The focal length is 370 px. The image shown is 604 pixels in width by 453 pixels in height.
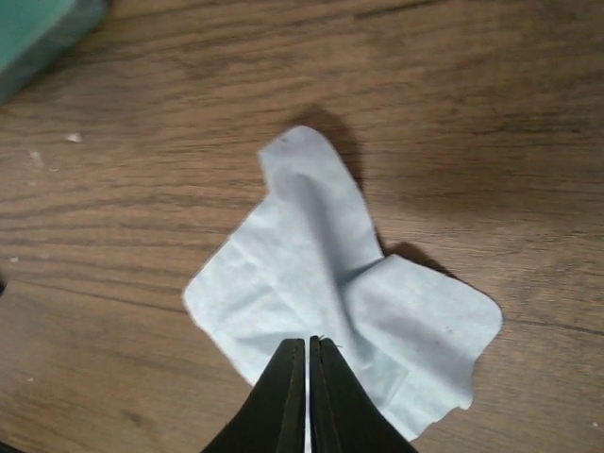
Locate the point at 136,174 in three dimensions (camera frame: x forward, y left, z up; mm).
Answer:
(178, 80, 25)

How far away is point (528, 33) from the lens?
0.335 feet

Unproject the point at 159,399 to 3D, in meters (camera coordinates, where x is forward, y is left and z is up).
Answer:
(0.225, 0.087, -0.107)

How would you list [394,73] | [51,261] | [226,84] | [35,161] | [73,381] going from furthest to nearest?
[73,381]
[51,261]
[35,161]
[226,84]
[394,73]

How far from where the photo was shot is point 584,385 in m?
0.123

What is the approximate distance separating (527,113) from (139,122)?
15.4cm

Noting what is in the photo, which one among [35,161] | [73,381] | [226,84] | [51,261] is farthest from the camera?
[73,381]

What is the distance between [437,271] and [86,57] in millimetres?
180

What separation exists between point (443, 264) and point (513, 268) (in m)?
0.022

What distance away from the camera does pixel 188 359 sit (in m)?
0.203

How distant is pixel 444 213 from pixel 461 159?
0.019 meters

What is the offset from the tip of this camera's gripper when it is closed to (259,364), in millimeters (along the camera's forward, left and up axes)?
(84, 22, -33)

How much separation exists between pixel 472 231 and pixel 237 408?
0.153 metres

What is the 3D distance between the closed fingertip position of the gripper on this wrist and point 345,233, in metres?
0.055

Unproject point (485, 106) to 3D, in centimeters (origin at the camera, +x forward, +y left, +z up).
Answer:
(11.2, -5.7, 3.7)

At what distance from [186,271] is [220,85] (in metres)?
0.090

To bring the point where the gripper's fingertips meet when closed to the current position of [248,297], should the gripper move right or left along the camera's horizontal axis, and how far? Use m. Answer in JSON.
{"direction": "left", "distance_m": 0.025}

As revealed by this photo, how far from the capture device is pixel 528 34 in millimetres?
102

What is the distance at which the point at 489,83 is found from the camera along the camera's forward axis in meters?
0.109

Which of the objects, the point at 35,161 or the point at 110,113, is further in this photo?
the point at 35,161

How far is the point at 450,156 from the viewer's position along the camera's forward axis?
4.71 inches

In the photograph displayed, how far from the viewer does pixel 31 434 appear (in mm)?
314

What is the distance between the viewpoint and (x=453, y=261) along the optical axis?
5.09 inches

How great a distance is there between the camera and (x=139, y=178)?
178mm

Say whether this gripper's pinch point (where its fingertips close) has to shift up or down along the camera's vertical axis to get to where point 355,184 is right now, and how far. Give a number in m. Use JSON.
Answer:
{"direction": "up", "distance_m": 0.049}

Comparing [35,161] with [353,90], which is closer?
[353,90]

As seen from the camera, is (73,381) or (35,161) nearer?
(35,161)
